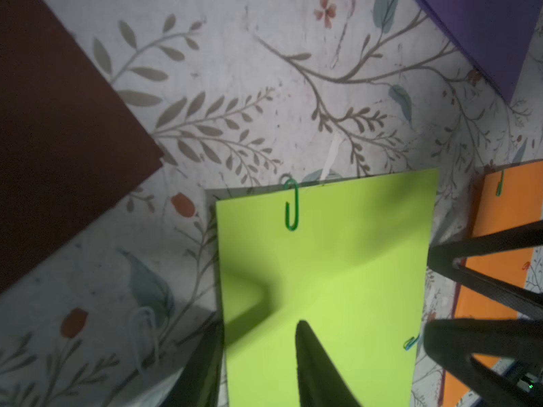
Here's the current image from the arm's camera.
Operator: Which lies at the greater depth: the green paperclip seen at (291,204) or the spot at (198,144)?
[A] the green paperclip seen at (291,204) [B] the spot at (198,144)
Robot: A
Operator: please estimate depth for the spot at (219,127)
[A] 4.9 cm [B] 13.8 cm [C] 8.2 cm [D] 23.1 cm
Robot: C
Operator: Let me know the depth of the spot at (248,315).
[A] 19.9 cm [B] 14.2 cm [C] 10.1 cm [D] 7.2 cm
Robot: C
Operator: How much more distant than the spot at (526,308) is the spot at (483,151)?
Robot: 2.8 cm
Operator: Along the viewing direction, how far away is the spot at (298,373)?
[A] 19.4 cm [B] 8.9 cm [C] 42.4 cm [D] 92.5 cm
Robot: B
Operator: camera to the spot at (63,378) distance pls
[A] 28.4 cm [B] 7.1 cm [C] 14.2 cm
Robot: B
